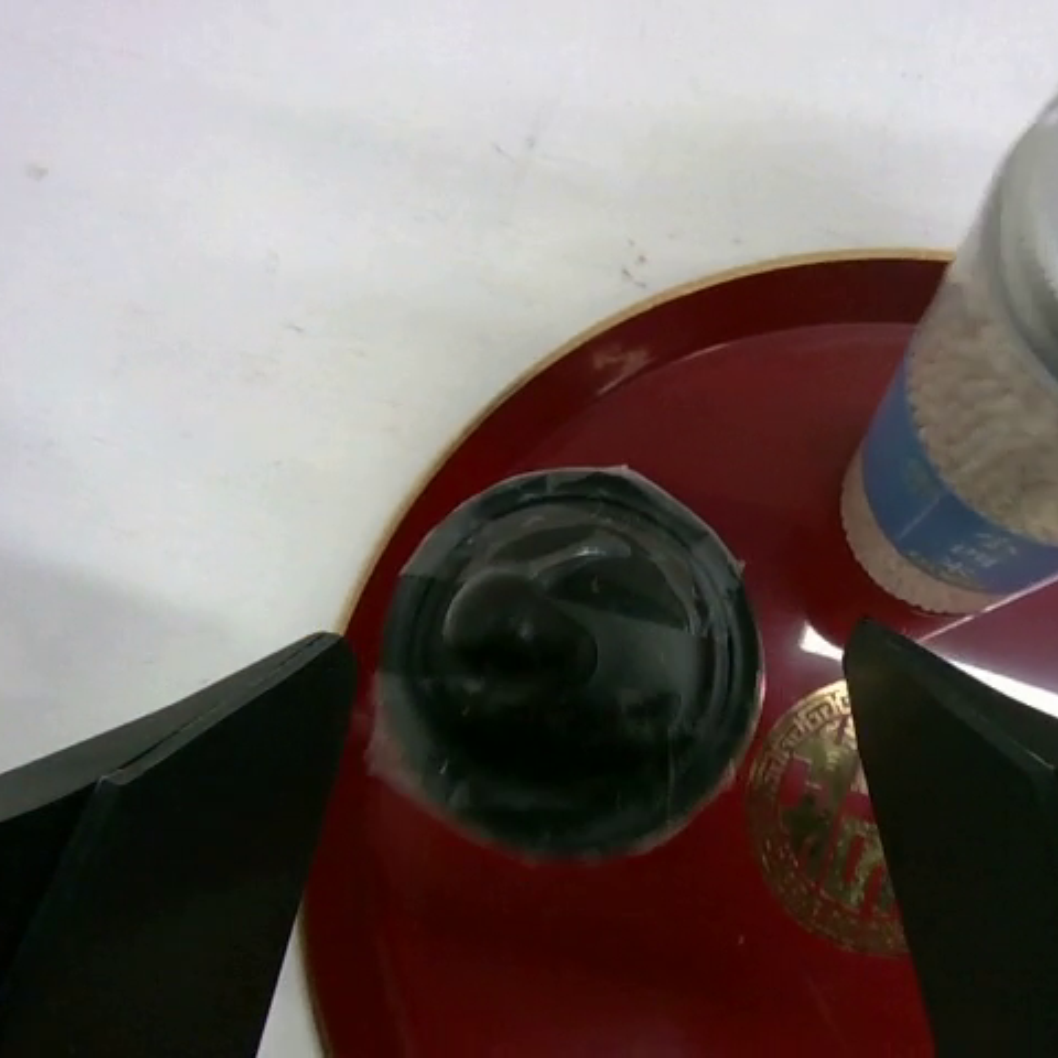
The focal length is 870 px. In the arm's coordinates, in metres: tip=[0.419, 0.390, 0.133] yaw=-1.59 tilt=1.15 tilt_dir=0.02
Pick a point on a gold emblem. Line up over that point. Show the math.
Gold emblem: at (832, 814)
Going straight down, the gripper lands at: (596, 649)
Error right in the picture: about 0.049 m
Error up in the picture: about -0.031 m
Picture right, in the arm's axes = (cos(yaw), sin(yaw)) = (cos(-1.59), sin(-1.59)) = (-0.019, -1.000)
Picture up, in the arm's axes = (-sin(yaw), cos(yaw)) = (1.000, -0.019)
Move = error right * picture right + error up * picture up = 0.049 * (-0.019, -1.000) + (-0.031) * (1.000, -0.019) = (-0.032, -0.048) m
New position = tip + move = (0.419, 0.390) + (-0.032, -0.048) = (0.387, 0.342) m
Length of the move = sqrt((-0.032)^2 + (-0.048)^2) = 0.058 m
Lined up before the move (within 0.02 m)? 0.058 >= 0.02, so no
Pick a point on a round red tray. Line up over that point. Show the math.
Round red tray: at (578, 970)
Going straight down, the gripper lands at: (596, 649)
Error right in the picture: about -0.021 m
Error up in the picture: about -0.070 m
Picture right, in the arm's axes = (cos(yaw), sin(yaw)) = (cos(-1.59), sin(-1.59)) = (-0.019, -1.000)
Picture up, in the arm's axes = (-sin(yaw), cos(yaw)) = (1.000, -0.019)
Move = error right * picture right + error up * picture up = -0.021 * (-0.019, -1.000) + (-0.070) * (1.000, -0.019) = (-0.070, 0.022) m
New position = tip + move = (0.419, 0.390) + (-0.070, 0.022) = (0.349, 0.412) m
Length of the move = sqrt((-0.070)^2 + 0.022^2) = 0.073 m
Lined up before the move (within 0.02 m)? 0.073 >= 0.02, so no
